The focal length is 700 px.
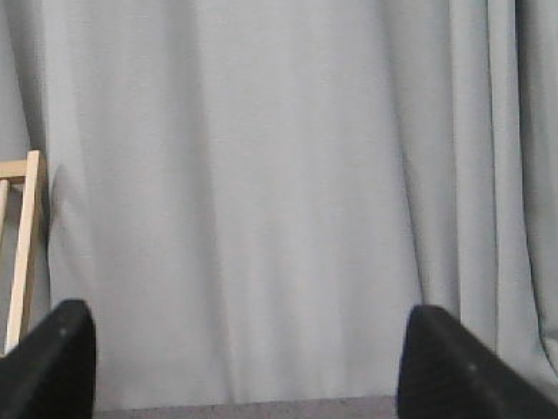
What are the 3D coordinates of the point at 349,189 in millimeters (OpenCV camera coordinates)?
(64, -18, 640)

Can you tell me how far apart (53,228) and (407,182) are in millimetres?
333

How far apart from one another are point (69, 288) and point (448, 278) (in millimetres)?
360

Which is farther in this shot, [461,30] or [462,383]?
[461,30]

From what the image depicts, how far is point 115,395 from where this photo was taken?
0.718m

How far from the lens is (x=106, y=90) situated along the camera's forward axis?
0.611 meters

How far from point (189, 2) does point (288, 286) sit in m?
0.289

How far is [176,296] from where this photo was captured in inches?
26.95

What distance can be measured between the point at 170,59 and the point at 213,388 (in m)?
0.330

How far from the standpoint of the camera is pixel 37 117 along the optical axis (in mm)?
639

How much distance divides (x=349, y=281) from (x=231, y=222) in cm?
12.7

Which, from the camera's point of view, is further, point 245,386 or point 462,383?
point 245,386

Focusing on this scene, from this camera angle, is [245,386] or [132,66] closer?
[132,66]

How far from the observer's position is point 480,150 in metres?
0.621

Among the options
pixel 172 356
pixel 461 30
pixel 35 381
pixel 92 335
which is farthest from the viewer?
pixel 172 356

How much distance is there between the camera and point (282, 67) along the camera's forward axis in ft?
2.052

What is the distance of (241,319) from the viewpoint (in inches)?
27.99

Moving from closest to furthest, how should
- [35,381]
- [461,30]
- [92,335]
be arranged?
[35,381] < [92,335] < [461,30]

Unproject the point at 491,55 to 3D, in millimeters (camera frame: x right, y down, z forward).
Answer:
(179, -131, 595)

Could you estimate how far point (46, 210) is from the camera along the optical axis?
657mm

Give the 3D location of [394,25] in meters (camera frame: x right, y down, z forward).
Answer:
(0.103, -0.165, 0.626)

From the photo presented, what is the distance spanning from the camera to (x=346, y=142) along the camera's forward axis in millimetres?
624

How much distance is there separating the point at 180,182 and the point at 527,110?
1.036ft
